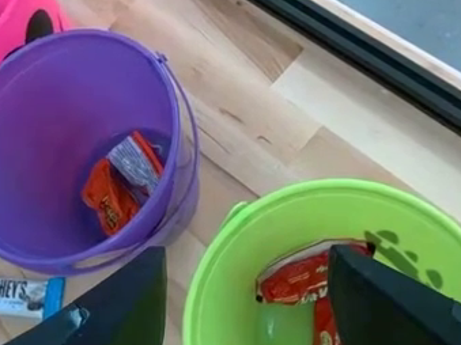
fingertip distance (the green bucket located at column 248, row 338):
20.5 centimeters
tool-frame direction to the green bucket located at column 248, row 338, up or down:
down
